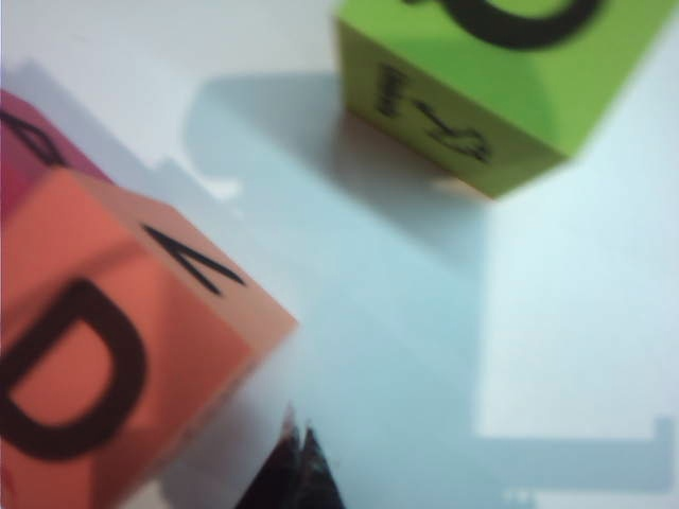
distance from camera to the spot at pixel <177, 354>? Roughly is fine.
Somewhere near 8 cm.
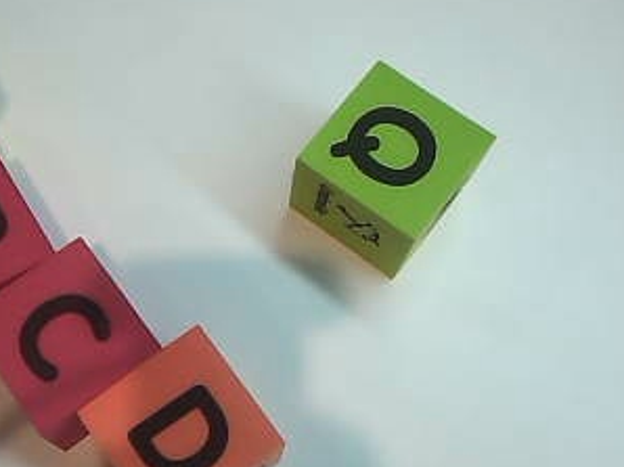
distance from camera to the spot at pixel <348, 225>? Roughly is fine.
Somewhere near 37 cm.
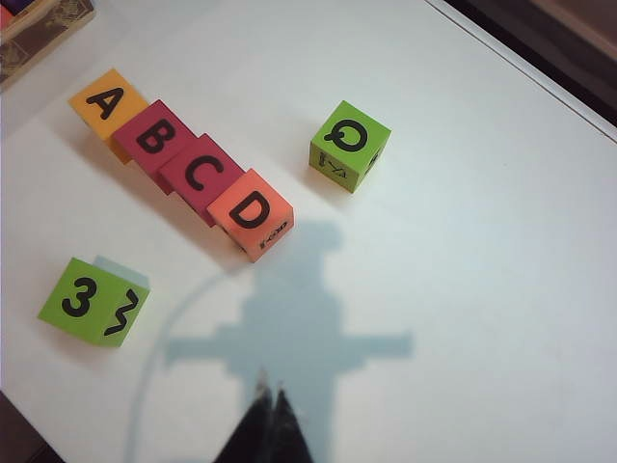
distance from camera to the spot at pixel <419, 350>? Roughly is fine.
Somewhere near 38 cm.
